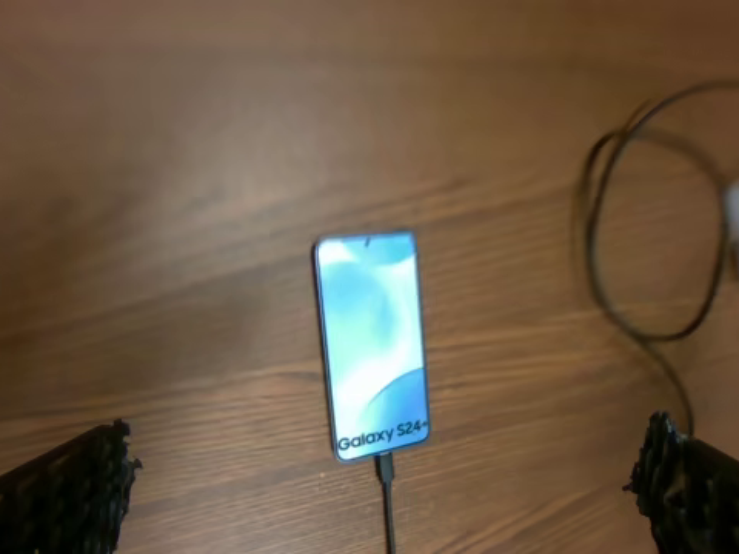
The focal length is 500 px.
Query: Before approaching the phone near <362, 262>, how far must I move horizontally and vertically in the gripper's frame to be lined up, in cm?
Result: left 0.5 cm and down 7.2 cm
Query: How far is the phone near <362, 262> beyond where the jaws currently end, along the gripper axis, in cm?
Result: 24.8 cm
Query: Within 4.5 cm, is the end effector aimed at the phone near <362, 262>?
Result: nope
